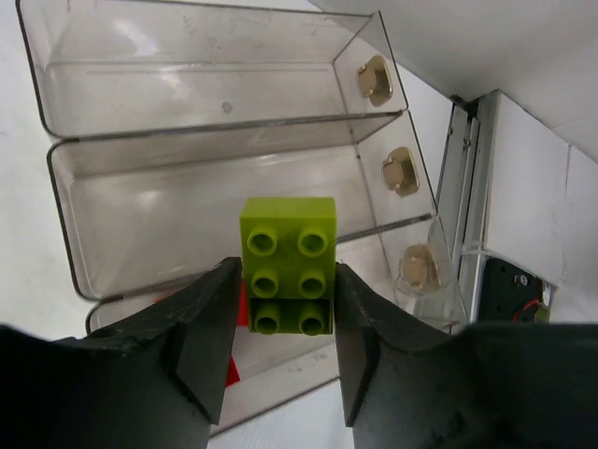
(1) Compare the depth of the spot at (338, 411) and the yellow-green brick at (288, 235). Which is farther?
Solution: the spot at (338, 411)
(2) Compare the depth of the spot at (418, 72) and the spot at (199, 104). Which is farther?
Solution: the spot at (418, 72)
(3) Compare the depth of the spot at (497, 109) and the spot at (168, 371). Which is farther?
Solution: the spot at (497, 109)
